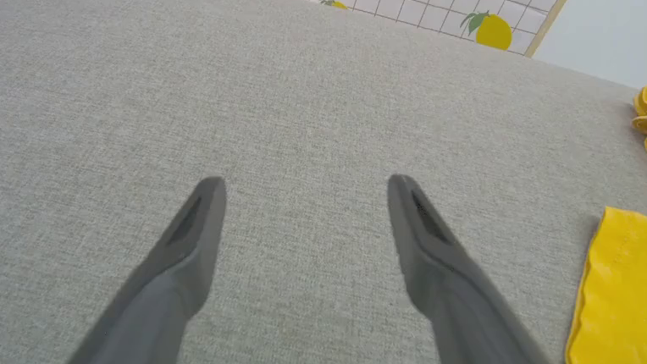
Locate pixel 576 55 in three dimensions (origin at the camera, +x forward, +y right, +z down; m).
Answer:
(1.041, 0.627, -0.316)

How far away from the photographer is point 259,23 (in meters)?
0.32

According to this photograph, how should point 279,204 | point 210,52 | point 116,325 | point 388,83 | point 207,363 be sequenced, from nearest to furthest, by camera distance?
point 116,325
point 207,363
point 279,204
point 210,52
point 388,83

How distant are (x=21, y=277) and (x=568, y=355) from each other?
213mm

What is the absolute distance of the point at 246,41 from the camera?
0.942 ft

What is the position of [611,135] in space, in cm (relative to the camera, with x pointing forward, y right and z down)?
(31.3, 21.2, -3.4)

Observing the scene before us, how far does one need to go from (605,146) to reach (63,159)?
1.108 ft

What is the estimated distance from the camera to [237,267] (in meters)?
0.17

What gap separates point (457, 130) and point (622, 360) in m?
0.14

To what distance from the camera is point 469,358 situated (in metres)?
0.07

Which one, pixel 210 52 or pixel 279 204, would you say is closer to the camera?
pixel 279 204

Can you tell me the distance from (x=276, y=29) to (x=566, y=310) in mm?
259

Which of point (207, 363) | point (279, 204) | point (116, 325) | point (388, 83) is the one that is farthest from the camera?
point (388, 83)

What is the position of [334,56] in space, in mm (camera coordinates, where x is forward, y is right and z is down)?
(300, 8, -93)

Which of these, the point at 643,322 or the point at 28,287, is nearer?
the point at 28,287

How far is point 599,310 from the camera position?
190 millimetres

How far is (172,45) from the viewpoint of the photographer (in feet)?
0.86

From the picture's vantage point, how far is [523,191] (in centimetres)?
23.7

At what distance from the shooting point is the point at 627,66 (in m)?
1.04

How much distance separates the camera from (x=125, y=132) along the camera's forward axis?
0.20m

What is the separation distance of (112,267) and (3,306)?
1.47 inches

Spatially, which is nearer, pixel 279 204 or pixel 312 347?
pixel 312 347

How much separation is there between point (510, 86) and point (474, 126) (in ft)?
0.30
